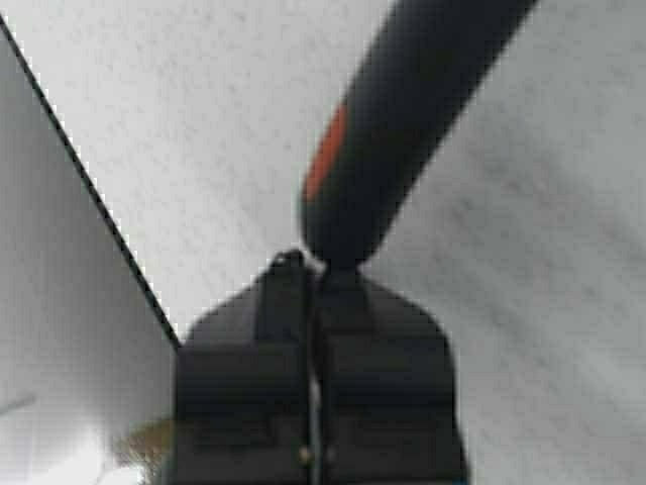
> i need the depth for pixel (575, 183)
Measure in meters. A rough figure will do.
0.11 m
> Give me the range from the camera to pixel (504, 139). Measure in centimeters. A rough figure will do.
12 cm
